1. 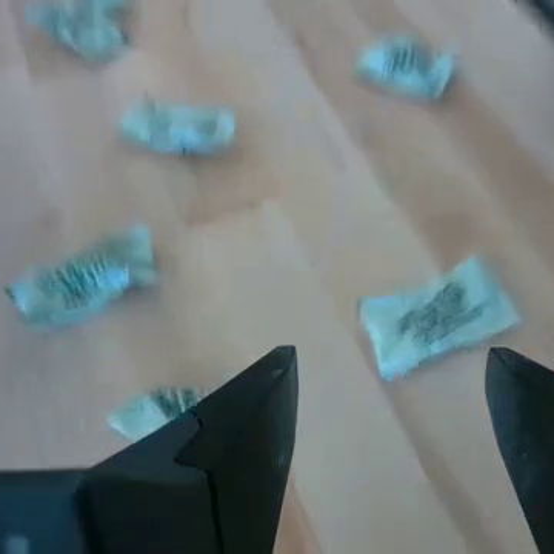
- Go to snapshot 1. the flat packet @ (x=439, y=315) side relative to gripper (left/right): right
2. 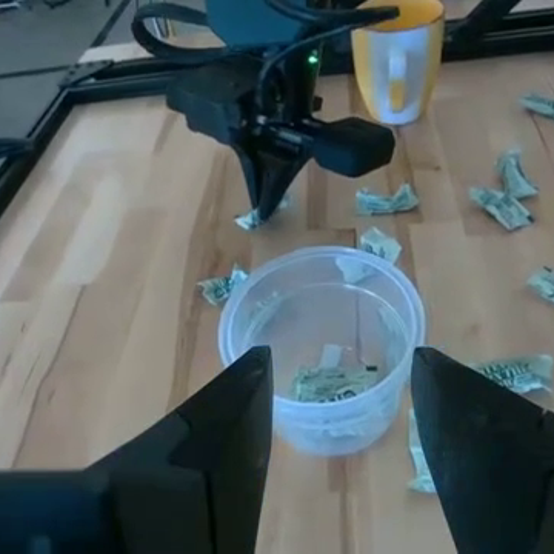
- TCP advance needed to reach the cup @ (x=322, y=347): 0.212 m
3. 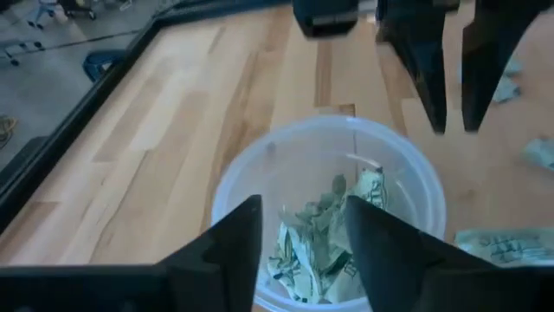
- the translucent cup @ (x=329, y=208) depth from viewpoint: 0.164 m
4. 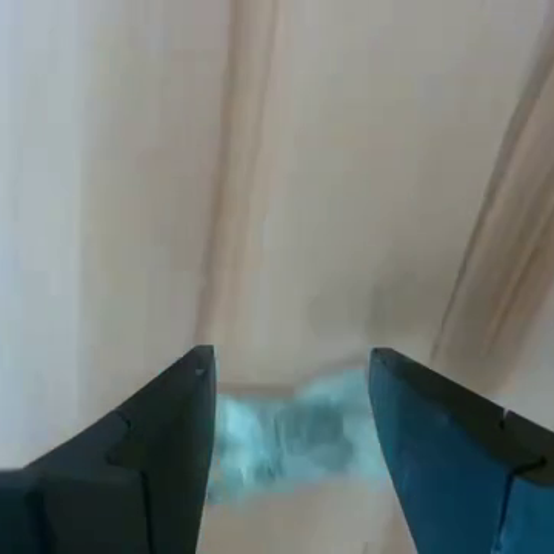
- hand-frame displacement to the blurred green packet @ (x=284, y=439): left by 0.001 m, then down by 0.028 m, then forward by 0.012 m
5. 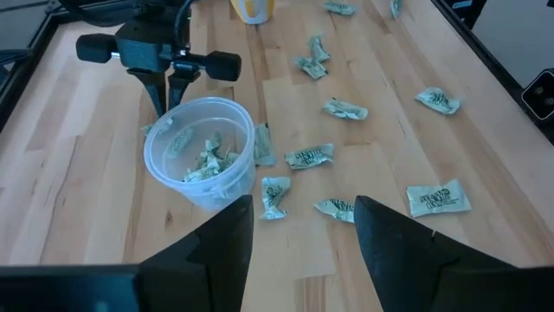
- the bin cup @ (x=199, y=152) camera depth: 0.328 m
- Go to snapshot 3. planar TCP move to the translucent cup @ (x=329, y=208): right by 0.019 m, then down by 0.028 m
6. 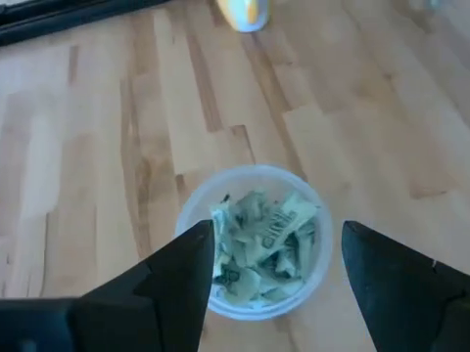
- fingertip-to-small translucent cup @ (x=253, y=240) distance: 0.106 m
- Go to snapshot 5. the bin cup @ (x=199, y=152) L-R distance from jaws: left by 0.105 m
